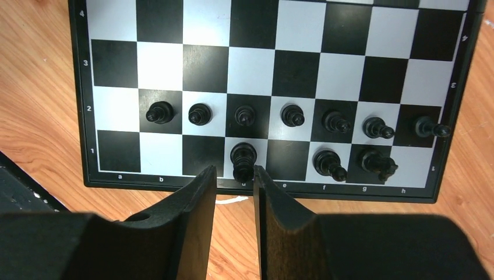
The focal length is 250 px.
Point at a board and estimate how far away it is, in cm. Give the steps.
Position in the image: (366, 58)
Opposite edges: (77, 101), (460, 101)
Apparent size = 460 - 77 = 383 px
True size ~ 27.6 cm
Distance from the camera = focal length * true size / apparent size = 250 * 27.6 / 383 = 18.0 cm
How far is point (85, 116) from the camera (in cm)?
18.0
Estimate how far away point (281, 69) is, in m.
0.173
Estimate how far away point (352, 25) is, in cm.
16.8
